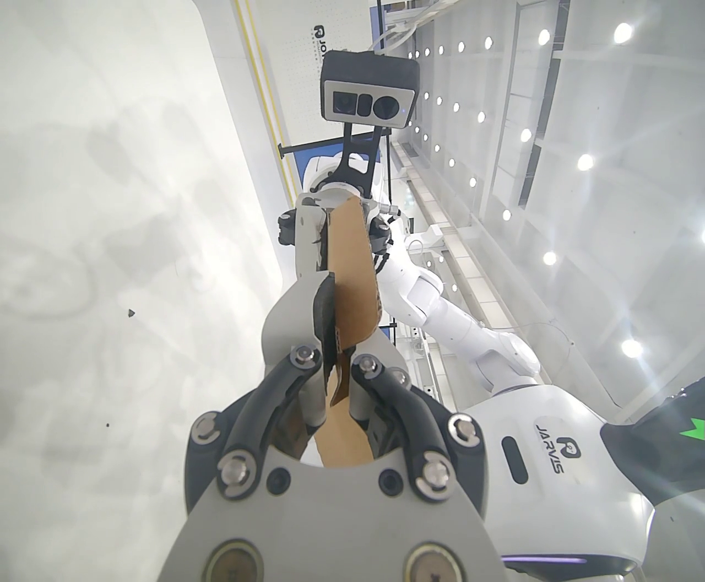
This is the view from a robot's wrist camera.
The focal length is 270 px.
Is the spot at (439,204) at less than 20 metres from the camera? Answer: Yes
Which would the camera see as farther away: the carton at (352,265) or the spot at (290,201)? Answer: Of the two, the carton at (352,265) and the spot at (290,201), the farther is the spot at (290,201).
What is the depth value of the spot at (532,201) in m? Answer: The camera sees the spot at (532,201) at a depth of 4.53 metres.
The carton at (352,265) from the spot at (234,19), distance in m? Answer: Between the carton at (352,265) and the spot at (234,19), the distance is 2.88 metres.
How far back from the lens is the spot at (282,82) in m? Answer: The distance from the camera to the spot at (282,82) is 2.34 metres.
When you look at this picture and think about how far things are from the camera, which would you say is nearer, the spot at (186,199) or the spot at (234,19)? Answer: Of the spot at (186,199) and the spot at (234,19), nearest the camera position is the spot at (186,199).
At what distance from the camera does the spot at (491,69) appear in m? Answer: The spot at (491,69) is at a depth of 4.62 metres.
